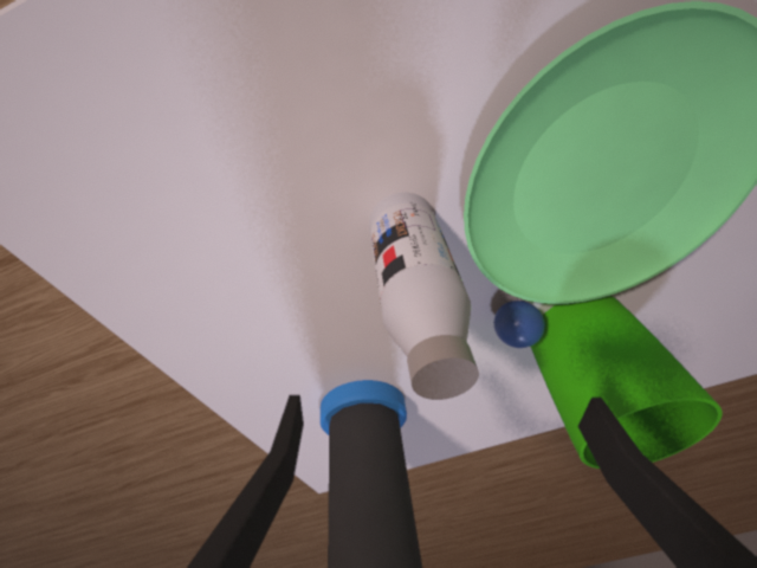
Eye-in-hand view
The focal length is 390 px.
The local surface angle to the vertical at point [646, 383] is 1°.
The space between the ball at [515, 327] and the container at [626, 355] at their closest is 1.3 centimetres.
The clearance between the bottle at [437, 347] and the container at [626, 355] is 13.8 centimetres.
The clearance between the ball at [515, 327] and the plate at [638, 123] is 0.4 centimetres.
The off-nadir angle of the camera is 40°.
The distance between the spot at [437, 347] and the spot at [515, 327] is 16.2 centimetres.
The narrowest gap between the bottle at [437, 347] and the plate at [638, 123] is 1.6 centimetres.
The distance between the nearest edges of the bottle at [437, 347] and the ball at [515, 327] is 9.1 centimetres.
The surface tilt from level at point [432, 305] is 69°.
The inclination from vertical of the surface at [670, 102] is 90°.
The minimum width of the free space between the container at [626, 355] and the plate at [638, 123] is 0.9 centimetres.
